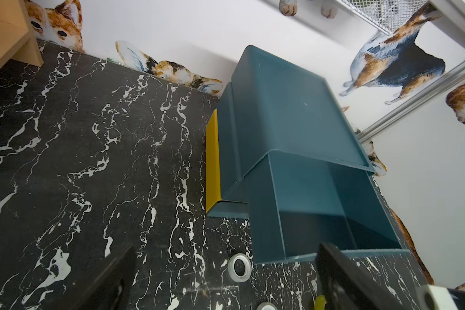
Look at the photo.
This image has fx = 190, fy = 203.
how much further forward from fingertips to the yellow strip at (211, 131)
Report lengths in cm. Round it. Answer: 33 centimeters
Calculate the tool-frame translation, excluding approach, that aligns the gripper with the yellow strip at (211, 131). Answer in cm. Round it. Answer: 4 centimeters left and 8 centimeters down
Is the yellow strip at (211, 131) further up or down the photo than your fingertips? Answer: up
